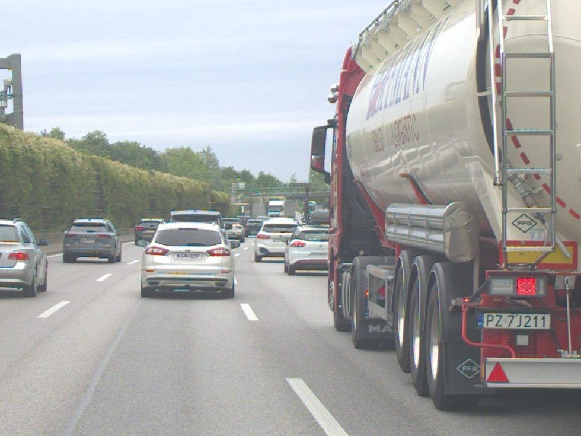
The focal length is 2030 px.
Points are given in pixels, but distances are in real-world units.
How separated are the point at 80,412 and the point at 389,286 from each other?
7629 millimetres

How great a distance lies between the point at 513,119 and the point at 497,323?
1342mm

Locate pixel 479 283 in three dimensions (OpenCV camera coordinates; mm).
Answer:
(1395, 477, 15060)

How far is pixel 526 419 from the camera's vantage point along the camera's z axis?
42.7 feet

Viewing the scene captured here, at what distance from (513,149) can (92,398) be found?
16.6ft

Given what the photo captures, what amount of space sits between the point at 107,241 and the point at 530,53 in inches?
2077

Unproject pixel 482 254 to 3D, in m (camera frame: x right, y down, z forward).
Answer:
(1.36, 0.26, 14.56)

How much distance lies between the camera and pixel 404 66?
72.2 feet

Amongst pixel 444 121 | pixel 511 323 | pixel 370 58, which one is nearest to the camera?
pixel 511 323

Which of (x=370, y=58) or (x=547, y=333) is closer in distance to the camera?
(x=547, y=333)

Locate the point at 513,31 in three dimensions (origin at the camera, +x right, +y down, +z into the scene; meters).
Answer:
(1.45, -1.21, 13.37)

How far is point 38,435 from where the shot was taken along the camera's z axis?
1405cm

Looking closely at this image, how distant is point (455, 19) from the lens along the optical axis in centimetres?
1807

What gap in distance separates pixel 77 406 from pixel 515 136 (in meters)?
4.65

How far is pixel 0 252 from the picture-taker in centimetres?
3607

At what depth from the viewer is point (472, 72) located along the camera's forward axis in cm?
1460

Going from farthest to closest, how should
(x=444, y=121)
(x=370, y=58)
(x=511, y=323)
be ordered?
(x=370, y=58) > (x=444, y=121) > (x=511, y=323)

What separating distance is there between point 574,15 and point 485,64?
1.43 m

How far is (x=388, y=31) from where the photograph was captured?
2320 cm

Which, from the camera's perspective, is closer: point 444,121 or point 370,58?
point 444,121

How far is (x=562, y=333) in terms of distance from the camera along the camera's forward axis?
13437 millimetres

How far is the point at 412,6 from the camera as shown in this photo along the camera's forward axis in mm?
20240
